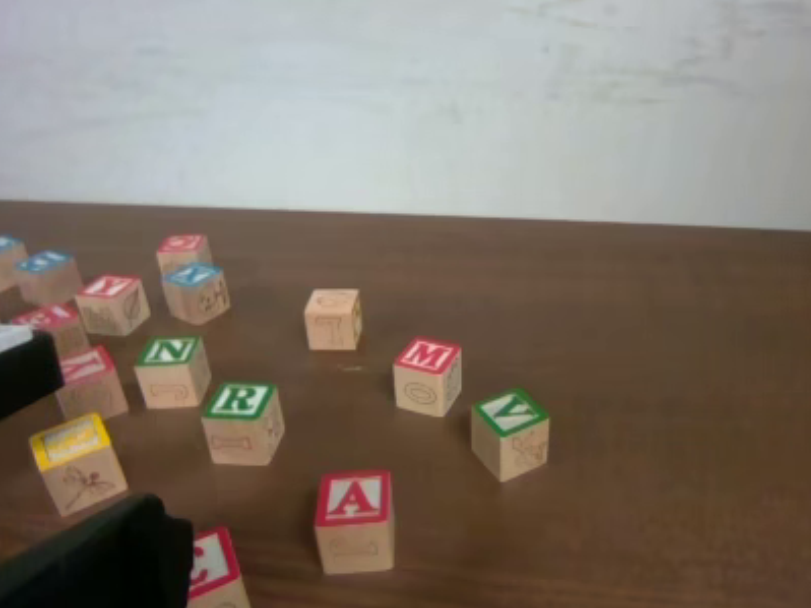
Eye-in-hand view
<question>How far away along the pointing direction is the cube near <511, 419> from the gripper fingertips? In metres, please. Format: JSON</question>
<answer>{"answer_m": 0.201}</answer>
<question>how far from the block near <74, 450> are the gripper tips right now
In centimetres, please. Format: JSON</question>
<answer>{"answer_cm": 29.2}</answer>
